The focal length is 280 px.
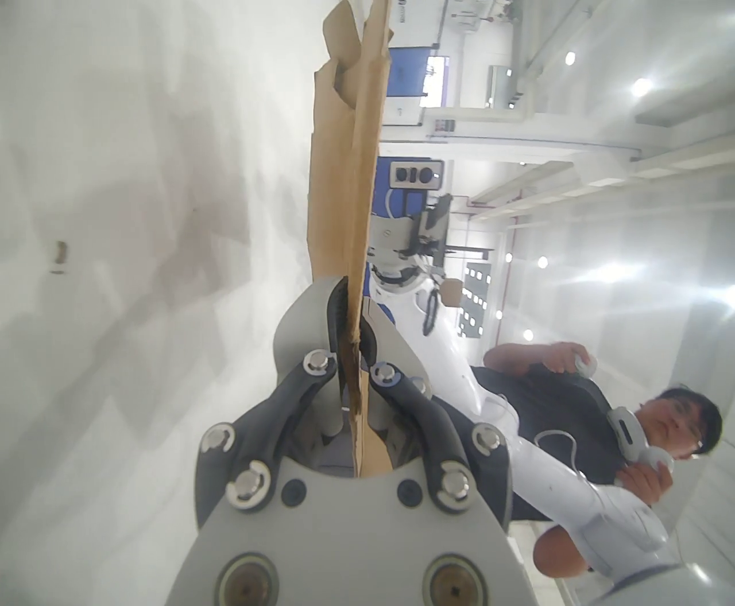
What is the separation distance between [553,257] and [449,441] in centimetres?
710.2

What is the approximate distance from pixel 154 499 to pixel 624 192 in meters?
6.740

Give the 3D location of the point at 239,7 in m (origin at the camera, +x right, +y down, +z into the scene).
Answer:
(-0.083, -0.209, 0.177)

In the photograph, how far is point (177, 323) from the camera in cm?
15.2

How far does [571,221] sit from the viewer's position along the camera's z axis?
540.0 centimetres

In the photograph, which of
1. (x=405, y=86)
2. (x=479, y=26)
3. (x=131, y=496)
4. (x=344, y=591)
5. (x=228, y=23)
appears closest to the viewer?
(x=344, y=591)

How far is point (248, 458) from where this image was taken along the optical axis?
0.064 meters

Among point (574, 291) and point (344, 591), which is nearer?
point (344, 591)

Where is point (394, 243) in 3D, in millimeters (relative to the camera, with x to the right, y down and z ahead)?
(41, -65, 301)

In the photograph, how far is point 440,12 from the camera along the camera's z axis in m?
2.952

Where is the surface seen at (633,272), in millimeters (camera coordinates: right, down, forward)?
(4563, -501, 4277)

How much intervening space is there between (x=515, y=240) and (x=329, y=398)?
25.810ft

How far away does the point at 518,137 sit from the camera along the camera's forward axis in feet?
15.102

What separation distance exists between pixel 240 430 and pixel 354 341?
0.058 meters

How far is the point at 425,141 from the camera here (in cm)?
502.9

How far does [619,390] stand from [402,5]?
6.293 m

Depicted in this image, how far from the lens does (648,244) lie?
407.1 centimetres

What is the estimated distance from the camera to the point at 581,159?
14.763 feet

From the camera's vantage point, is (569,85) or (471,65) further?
(471,65)

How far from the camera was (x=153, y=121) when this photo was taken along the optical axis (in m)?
0.124

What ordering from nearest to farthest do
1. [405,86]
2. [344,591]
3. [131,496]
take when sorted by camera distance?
[344,591]
[131,496]
[405,86]

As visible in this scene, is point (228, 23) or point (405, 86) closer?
point (228, 23)

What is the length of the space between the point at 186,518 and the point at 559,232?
721.3 centimetres
